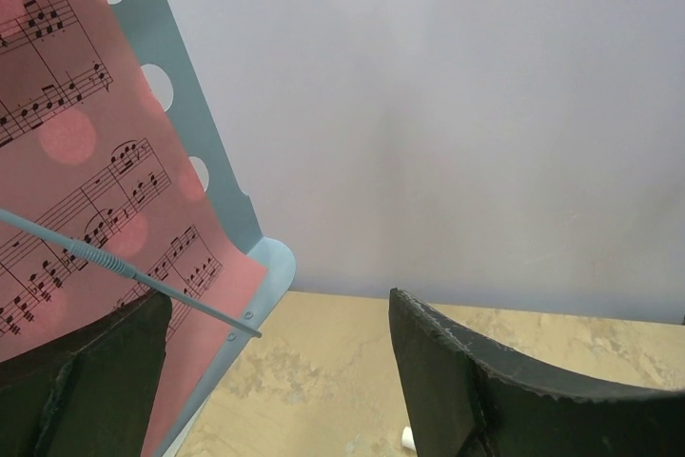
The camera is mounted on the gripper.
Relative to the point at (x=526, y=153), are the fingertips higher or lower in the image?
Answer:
Lower
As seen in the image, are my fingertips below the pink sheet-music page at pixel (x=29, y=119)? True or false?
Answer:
True
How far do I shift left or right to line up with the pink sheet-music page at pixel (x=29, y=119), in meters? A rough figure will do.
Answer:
0.08 m to the left
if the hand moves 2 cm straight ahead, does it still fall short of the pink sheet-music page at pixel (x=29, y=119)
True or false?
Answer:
True
